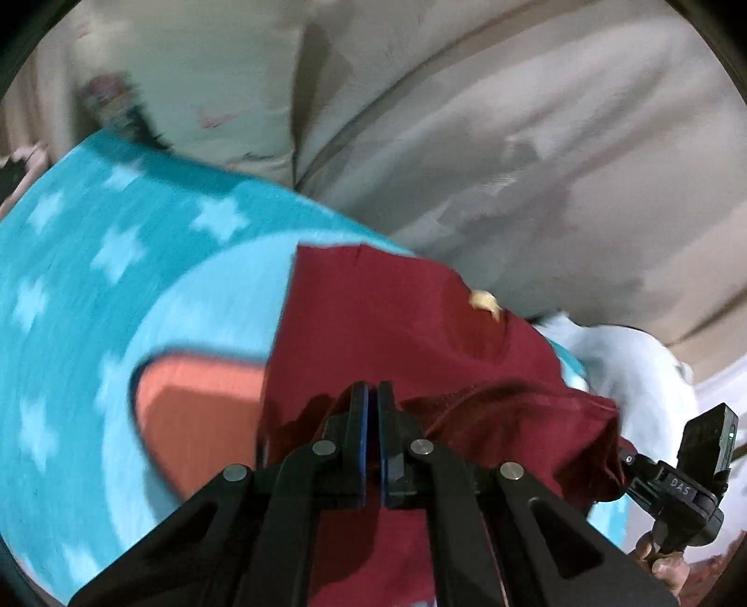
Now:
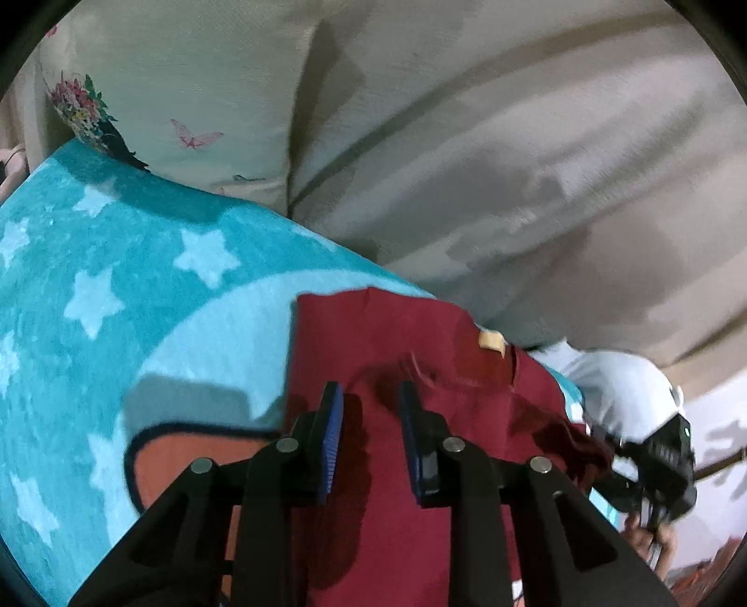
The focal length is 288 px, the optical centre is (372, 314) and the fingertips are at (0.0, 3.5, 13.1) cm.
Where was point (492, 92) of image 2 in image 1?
[462, 70]
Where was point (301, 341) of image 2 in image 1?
[297, 285]
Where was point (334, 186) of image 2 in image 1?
[334, 164]
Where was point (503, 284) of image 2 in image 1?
[496, 250]
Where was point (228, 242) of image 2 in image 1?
[239, 207]
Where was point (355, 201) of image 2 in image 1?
[352, 175]
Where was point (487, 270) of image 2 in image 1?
[478, 236]
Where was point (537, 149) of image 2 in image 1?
[509, 117]
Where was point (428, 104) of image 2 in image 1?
[409, 86]
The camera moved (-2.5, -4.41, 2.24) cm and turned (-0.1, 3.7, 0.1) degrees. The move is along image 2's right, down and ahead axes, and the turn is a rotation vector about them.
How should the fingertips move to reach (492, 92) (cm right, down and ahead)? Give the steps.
Match in image 1: (462, 70)
Lens distortion: too large to triangulate
Depth by eye: about 15.6 cm
Right of the camera: about 9.1 cm
Down from the camera: about -16.9 cm
Offset = (right, down, depth) - fingertips = (9.1, -16.9, 15.6) - (0.0, 3.5, 13.1) = (9.1, -20.4, 2.5) cm
Between the fingers? no
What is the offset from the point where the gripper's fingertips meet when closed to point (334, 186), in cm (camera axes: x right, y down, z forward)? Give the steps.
Match in image 1: (334, 164)
Lens distortion: too large to triangulate
Depth by eye: about 27.3 cm
Right of the camera: about -3.9 cm
Down from the camera: about -13.1 cm
Offset = (right, down, depth) - fingertips = (-3.9, -13.1, 27.3) - (0.0, 3.5, 13.1) = (-3.9, -16.6, 14.2) cm
Between the fingers? no
